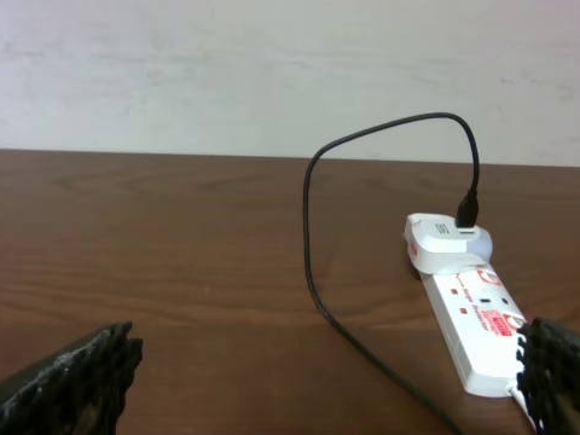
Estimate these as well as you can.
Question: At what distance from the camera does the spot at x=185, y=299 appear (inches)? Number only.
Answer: 14.0

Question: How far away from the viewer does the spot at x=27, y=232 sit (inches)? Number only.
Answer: 18.1

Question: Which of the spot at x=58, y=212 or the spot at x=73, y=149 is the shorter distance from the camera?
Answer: spot at x=58, y=212

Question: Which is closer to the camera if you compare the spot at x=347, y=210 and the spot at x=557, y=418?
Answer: spot at x=557, y=418

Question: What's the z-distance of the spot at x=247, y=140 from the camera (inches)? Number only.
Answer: 24.0

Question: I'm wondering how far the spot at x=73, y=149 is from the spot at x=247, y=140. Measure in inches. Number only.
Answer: 10.7

